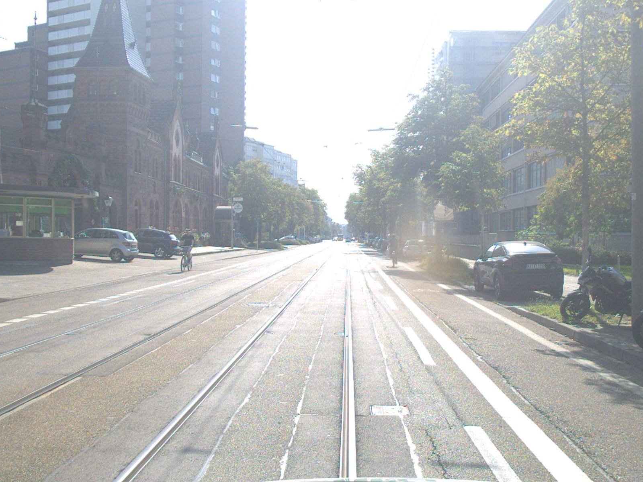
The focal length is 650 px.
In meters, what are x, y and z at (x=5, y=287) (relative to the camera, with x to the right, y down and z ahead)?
(-9.01, 1.26, 18.92)

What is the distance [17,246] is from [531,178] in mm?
50542

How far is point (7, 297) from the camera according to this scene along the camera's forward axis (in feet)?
53.8

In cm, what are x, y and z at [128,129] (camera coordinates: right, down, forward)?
(-1316, -724, 4485)

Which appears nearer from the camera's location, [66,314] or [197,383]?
[197,383]

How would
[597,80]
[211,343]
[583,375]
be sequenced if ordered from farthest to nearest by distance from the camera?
1. [597,80]
2. [211,343]
3. [583,375]

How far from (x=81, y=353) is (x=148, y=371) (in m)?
1.45

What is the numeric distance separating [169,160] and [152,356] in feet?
154

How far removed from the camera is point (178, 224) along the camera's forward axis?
5717 cm

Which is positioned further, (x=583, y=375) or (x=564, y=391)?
(x=583, y=375)

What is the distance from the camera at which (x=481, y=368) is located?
25.5 ft

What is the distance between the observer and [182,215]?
57.8m

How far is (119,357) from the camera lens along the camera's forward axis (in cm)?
834

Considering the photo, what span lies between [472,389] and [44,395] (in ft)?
13.9

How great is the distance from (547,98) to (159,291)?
11.3 metres

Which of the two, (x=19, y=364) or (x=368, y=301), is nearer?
(x=19, y=364)

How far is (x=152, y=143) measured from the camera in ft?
163

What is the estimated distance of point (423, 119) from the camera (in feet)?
113

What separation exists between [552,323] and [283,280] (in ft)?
38.3

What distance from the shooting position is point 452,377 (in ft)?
23.5

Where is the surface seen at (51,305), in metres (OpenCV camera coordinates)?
(-5.97, 1.37, 14.63)

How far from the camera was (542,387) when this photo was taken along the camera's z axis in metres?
6.86

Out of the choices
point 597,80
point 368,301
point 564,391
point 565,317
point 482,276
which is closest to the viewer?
point 564,391
